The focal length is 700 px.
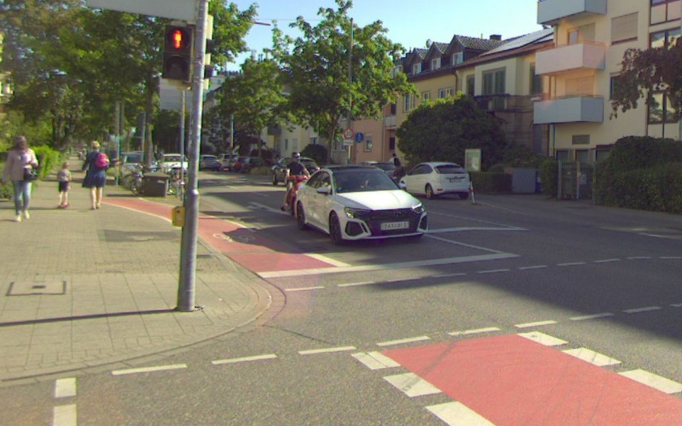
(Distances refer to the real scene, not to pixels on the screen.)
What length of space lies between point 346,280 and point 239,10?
25.1 meters

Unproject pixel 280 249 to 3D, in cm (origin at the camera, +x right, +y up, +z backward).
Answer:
(-103, -60, -1281)

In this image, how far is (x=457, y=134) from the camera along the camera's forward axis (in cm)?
3701

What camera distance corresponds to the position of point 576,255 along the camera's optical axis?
1069 cm

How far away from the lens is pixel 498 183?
31.9 m

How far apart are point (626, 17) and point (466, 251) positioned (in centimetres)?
2622

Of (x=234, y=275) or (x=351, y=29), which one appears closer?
(x=234, y=275)

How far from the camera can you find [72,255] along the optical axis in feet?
34.7

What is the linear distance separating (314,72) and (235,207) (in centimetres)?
2360

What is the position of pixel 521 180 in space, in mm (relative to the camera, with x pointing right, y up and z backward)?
(8538, 1442, -32274)

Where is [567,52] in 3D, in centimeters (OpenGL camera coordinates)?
(1178, 800, -3470)

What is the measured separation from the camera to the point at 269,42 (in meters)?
43.2

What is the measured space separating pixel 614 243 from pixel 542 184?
1541cm

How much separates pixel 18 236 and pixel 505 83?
3414cm

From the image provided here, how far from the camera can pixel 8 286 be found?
859 cm

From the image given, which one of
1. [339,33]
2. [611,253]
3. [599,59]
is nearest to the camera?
[611,253]

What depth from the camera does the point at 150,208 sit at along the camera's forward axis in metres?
18.8

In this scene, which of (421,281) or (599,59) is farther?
(599,59)

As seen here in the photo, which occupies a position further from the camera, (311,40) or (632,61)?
(311,40)

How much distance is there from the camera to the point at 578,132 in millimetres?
36170

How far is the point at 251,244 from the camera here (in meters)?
13.2

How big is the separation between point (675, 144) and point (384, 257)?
17912 mm

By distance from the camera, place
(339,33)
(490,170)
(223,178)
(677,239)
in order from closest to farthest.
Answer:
(677,239)
(490,170)
(223,178)
(339,33)
